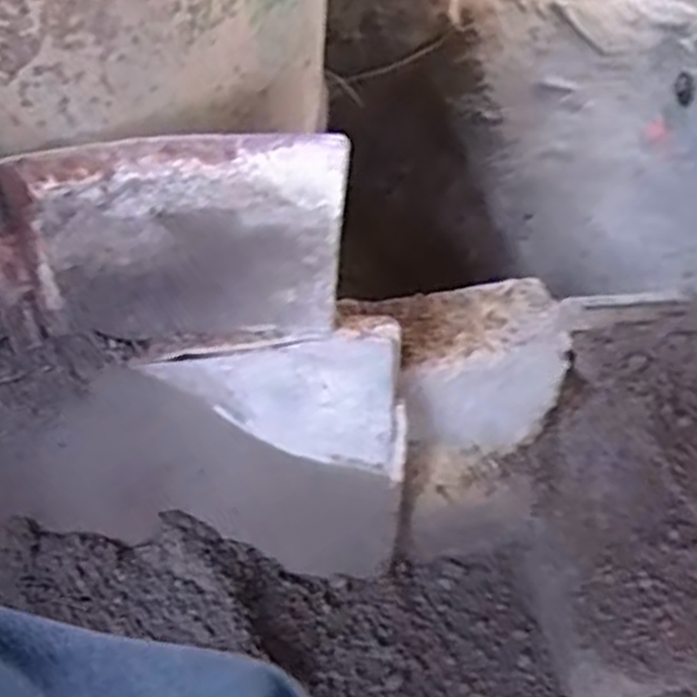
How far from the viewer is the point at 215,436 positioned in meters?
1.209

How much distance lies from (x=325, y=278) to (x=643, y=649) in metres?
0.784

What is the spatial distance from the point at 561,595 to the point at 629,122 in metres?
1.224

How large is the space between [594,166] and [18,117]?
147.5 cm

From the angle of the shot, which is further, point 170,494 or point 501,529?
point 501,529

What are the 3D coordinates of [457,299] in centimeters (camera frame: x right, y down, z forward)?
(18.0, -8.0, 141.5)

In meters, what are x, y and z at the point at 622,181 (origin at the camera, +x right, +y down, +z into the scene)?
(0.646, -0.390, 2.042)

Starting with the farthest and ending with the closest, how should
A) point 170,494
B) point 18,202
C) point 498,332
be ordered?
point 498,332 > point 170,494 > point 18,202

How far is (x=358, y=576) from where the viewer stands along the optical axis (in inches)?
56.92

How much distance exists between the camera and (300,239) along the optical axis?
1038mm

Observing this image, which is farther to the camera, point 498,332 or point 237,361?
point 498,332

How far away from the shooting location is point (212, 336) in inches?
44.83

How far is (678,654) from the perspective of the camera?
1295 millimetres

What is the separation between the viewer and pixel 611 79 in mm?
2204

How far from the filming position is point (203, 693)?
0.331 metres

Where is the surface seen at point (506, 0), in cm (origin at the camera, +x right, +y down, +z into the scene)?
(41.1, -90.9, 228.8)

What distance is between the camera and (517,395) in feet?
4.599

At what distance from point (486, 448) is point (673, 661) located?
0.443 m

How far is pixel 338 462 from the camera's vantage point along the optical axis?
1.301 meters

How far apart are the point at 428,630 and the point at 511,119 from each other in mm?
1305

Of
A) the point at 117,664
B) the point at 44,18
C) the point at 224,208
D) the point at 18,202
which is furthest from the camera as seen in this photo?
the point at 224,208

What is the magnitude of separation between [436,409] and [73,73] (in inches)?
29.89

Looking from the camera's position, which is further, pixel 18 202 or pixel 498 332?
pixel 498 332
